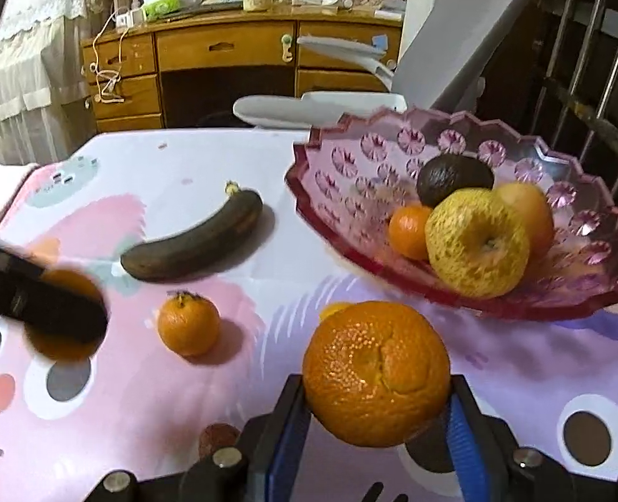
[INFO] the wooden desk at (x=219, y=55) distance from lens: 111.2 cm
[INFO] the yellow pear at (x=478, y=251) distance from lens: 21.1 cm
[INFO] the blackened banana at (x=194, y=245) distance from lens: 27.5 cm
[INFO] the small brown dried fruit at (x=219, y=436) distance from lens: 16.7 cm
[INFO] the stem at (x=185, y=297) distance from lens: 22.3 cm
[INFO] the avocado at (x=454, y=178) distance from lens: 29.4 cm
